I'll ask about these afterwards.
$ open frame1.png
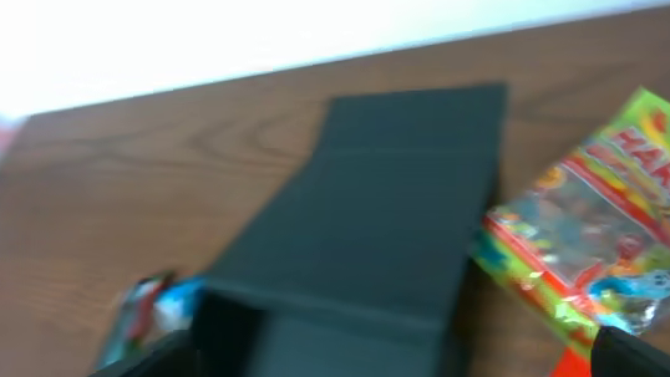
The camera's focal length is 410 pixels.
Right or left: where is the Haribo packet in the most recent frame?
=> Right.
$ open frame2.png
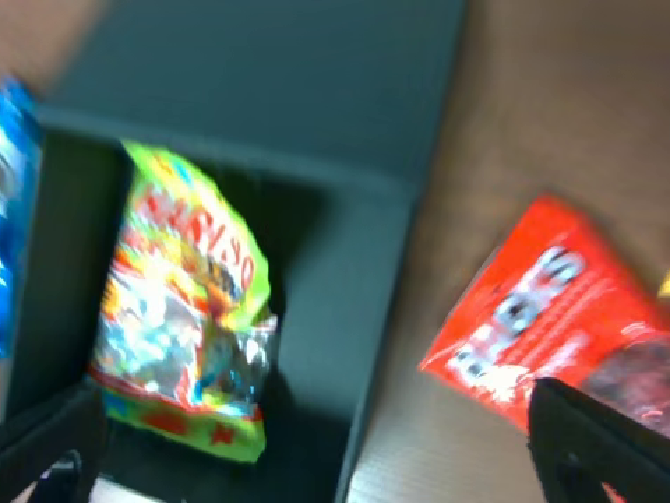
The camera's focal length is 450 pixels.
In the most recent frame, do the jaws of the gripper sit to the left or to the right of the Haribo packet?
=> Right.
